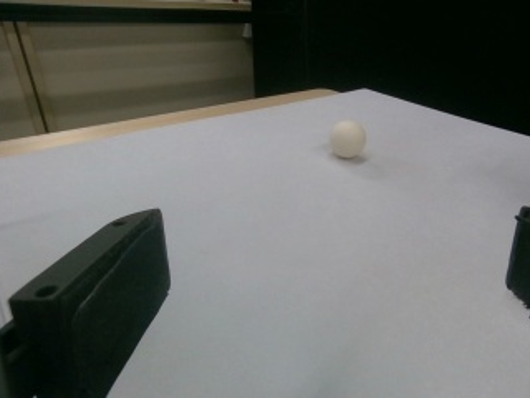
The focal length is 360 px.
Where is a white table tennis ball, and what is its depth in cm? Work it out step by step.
Position in the image: (348, 136)
Edge pixels: (347, 120), (347, 158)
Apparent size = 158 - 120 = 38 px
Actual size ≈ 4.0 cm
Distance = focal length * actual size / apparent size = 360 * 4.0 / 38 = 37.9 cm
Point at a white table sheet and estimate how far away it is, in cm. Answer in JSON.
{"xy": [342, 299], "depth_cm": 21.5}
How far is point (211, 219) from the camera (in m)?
0.274
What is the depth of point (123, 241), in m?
0.069
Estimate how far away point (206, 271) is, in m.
0.227
